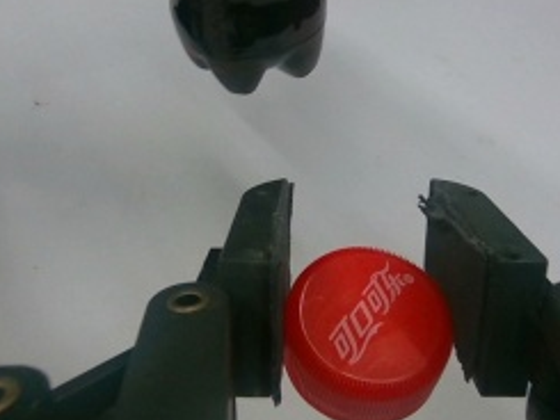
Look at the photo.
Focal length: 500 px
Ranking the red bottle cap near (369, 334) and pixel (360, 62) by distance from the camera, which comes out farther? The farther one is pixel (360, 62).
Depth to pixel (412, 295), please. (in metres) Pixel (412, 295) sits about 0.084 m away.
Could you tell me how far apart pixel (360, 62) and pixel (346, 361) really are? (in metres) approx 0.290 m
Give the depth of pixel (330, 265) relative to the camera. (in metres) Pixel (330, 265) sits about 0.087 m away.
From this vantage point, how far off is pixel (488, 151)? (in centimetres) 27.8 cm or so.
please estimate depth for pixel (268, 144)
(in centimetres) Close to 30.1 cm.
